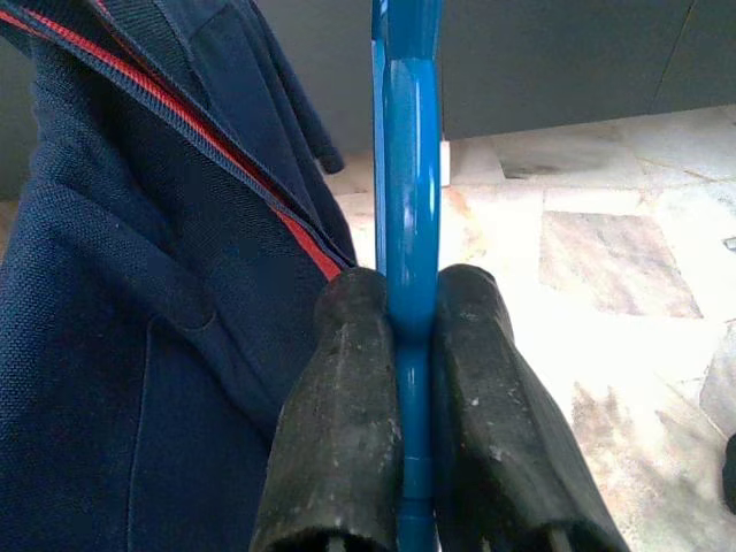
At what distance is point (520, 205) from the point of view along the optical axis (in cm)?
99.2

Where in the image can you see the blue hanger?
(405, 173)

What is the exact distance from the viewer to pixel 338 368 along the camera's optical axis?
6.5cm

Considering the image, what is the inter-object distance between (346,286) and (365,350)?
0.020 meters

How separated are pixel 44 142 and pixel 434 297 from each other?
114 millimetres

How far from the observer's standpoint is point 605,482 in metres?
0.680

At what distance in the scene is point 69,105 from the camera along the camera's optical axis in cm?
12.3

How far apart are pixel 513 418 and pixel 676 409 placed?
0.831 meters

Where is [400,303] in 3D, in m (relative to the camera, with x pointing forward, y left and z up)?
(0.078, -0.005, -0.004)

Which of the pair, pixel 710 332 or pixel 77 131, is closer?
pixel 77 131

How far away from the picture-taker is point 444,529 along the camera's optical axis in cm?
7.0

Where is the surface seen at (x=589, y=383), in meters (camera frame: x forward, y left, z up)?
(0.763, -0.362, -0.168)

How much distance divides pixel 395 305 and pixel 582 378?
0.790 meters

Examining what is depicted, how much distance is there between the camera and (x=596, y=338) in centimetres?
80.5

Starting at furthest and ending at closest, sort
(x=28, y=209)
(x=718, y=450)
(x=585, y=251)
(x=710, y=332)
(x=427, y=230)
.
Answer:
(x=585, y=251)
(x=710, y=332)
(x=718, y=450)
(x=28, y=209)
(x=427, y=230)

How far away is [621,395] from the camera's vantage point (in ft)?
2.449

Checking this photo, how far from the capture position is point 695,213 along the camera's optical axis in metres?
0.917

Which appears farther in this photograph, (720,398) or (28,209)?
(720,398)
